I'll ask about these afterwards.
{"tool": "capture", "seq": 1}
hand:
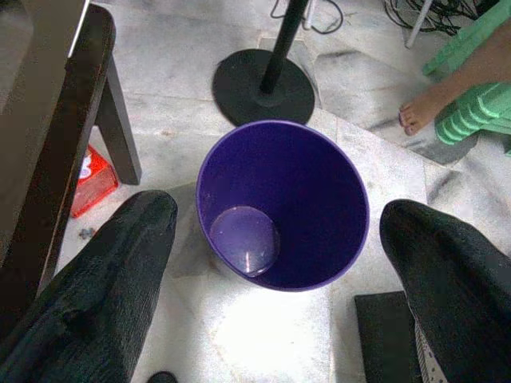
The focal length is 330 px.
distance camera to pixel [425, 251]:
3.1 inches.
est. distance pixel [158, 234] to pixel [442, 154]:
43.8 inches.
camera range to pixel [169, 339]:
25.7 inches.
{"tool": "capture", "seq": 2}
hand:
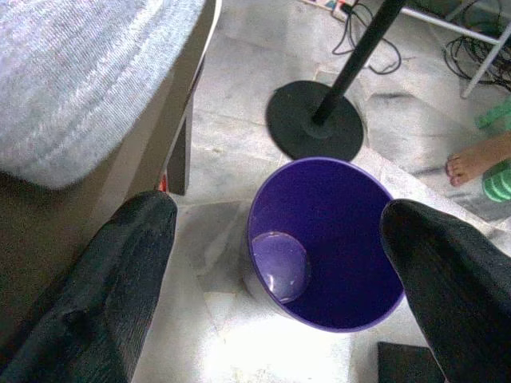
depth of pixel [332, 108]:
33.0 inches.
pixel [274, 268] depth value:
29.5 inches.
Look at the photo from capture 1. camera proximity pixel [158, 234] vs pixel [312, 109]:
Pixel [158, 234].
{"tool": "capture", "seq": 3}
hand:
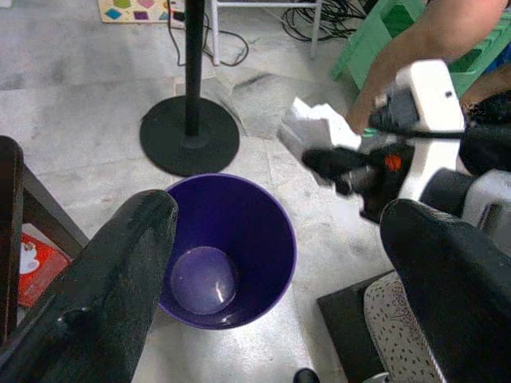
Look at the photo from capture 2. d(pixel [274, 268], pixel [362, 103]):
23.1 inches.
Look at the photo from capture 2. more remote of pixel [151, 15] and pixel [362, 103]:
Pixel [362, 103].
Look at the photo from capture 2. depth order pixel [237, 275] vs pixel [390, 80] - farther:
Pixel [390, 80].
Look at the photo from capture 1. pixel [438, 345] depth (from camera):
2.9 inches.
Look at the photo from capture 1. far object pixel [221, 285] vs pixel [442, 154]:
Pixel [442, 154].
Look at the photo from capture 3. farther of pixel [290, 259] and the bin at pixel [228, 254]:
The bin at pixel [228, 254].
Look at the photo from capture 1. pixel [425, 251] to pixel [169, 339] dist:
26.6 inches.
